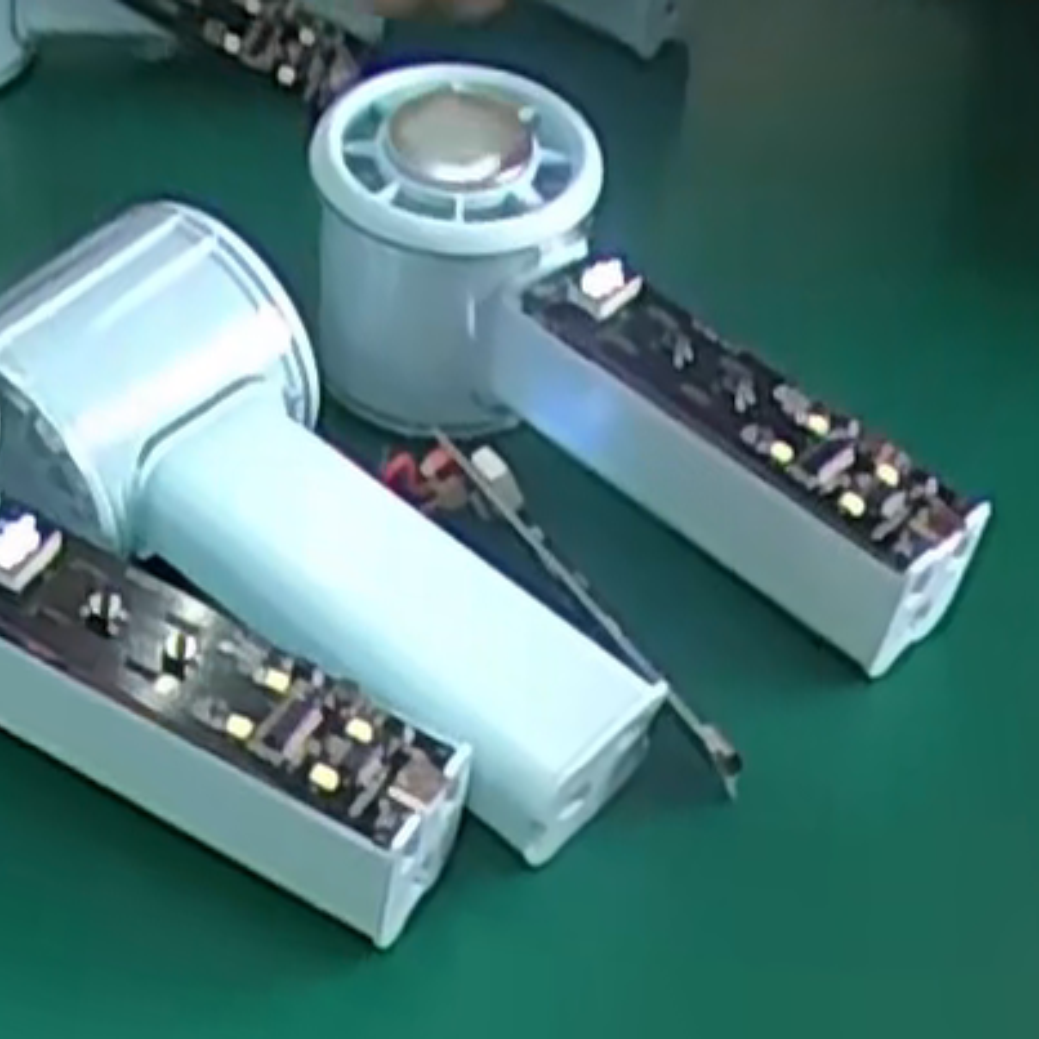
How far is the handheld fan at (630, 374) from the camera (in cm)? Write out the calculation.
Edges: (306, 166), (992, 515)
Actual size ≈ 15.3 cm
Apparent size = √((992 − 306)² + (515 − 166)²) = 770 px
Focal length ≈ 1910 px
Depth = focal length × actual size ÷ apparent size = 1910 × 15.3 ÷ 770 = 38.0 cm
